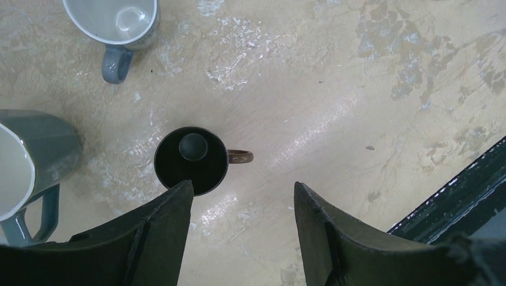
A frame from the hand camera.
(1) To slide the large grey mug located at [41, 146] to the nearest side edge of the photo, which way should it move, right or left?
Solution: left
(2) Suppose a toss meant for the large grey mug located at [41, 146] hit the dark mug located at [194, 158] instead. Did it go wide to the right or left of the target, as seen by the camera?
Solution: right
